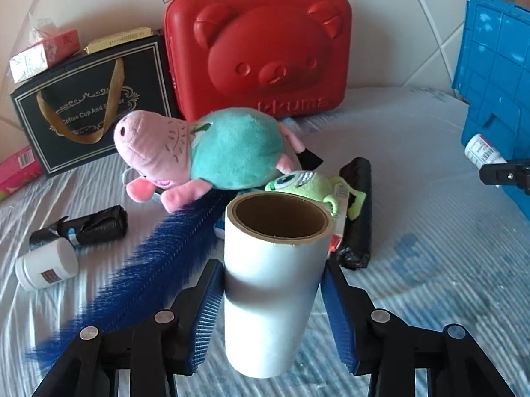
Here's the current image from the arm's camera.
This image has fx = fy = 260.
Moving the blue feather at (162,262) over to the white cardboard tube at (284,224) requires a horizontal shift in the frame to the right.
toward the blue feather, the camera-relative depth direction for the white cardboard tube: farther
